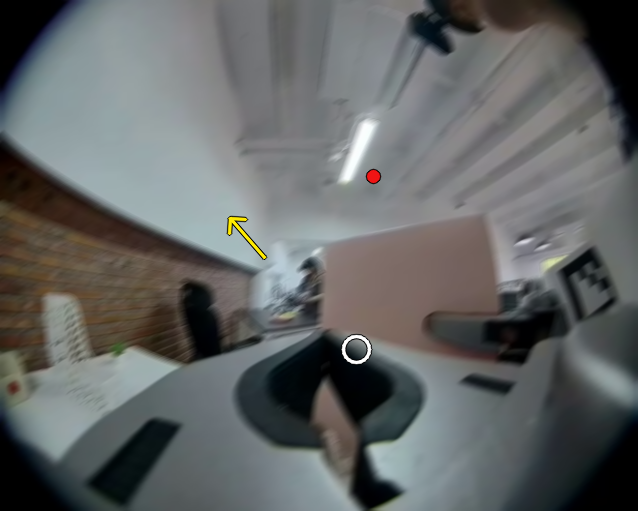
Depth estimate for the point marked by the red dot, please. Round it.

9 feet

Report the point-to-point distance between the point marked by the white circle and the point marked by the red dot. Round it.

11 feet

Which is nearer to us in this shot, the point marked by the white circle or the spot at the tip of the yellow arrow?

The point marked by the white circle

